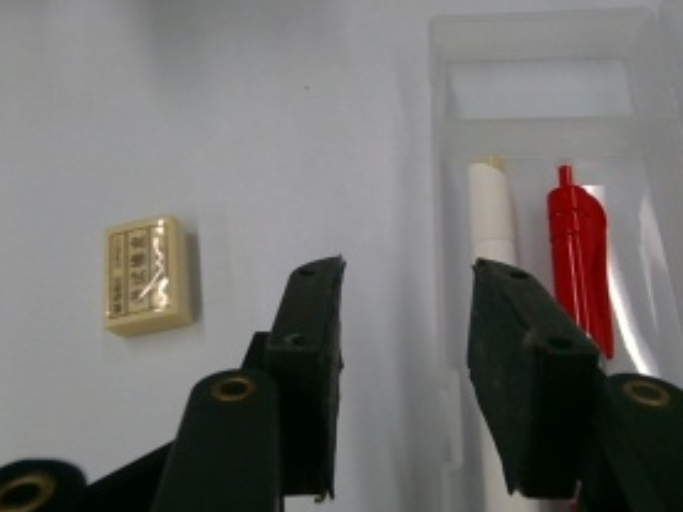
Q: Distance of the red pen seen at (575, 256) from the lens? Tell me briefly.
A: It's roughly 14.9cm from the lens.
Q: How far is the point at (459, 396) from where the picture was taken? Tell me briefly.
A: Close to 14.8cm.
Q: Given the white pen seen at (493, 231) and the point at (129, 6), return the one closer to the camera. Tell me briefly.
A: The white pen seen at (493, 231) is closer.
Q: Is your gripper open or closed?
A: Your gripper is open.
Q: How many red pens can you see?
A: You can see one red pen.
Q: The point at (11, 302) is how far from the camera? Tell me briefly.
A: 17.4cm or so.
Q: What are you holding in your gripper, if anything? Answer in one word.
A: Nothing
